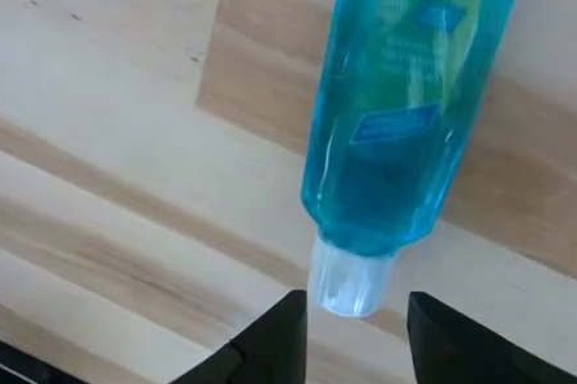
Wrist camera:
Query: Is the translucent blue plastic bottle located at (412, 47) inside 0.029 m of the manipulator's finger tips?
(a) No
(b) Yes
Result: (a)
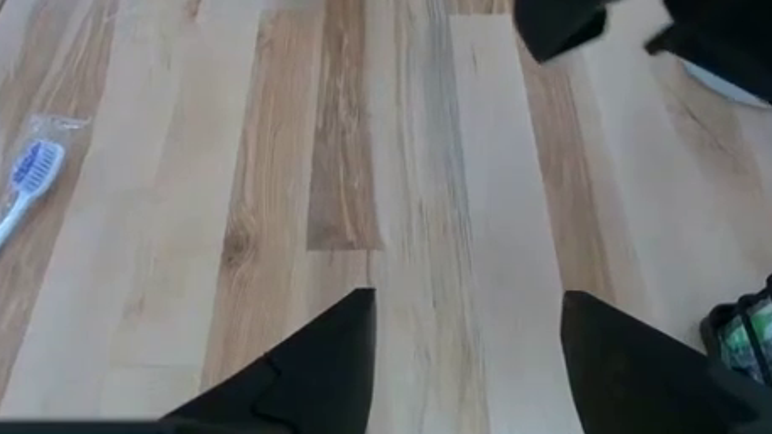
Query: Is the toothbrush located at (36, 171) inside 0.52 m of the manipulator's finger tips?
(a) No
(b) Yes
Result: (b)
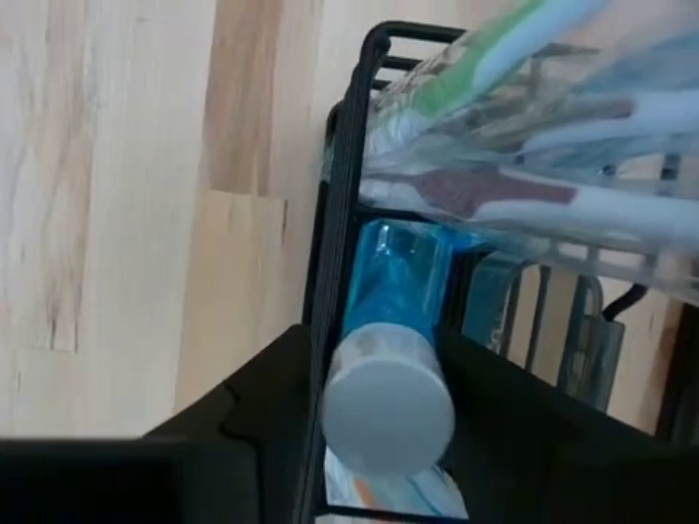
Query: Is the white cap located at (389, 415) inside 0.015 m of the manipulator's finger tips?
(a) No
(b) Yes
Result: (a)
